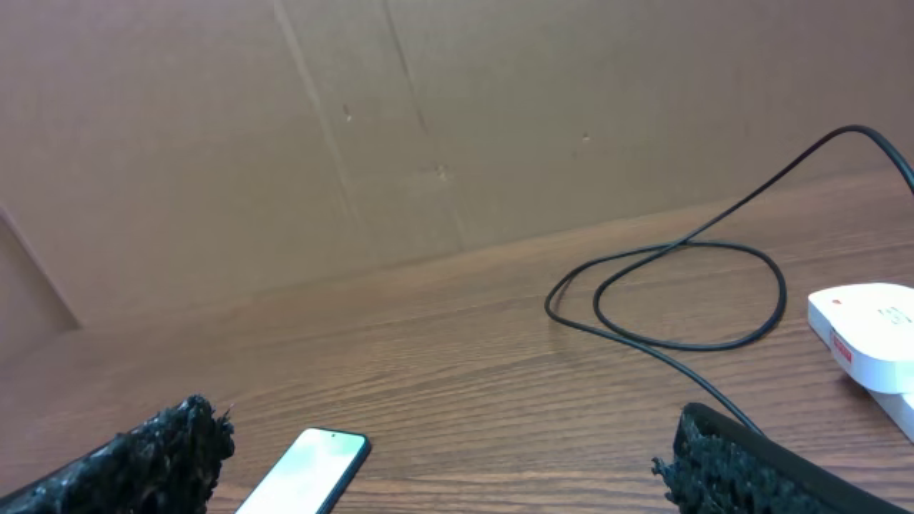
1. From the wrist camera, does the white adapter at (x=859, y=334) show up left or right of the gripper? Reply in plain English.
In this image, the white adapter at (x=859, y=334) sits on the gripper's right.
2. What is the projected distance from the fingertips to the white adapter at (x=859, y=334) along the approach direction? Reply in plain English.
Looking down the gripper's axis, the fingertips are behind the white adapter at (x=859, y=334) by 146mm.
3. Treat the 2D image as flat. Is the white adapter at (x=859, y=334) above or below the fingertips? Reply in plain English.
The white adapter at (x=859, y=334) appears above the fingertips in the 2D image.
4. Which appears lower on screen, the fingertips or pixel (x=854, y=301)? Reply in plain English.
In the picture, the fingertips appear lower than pixel (x=854, y=301).
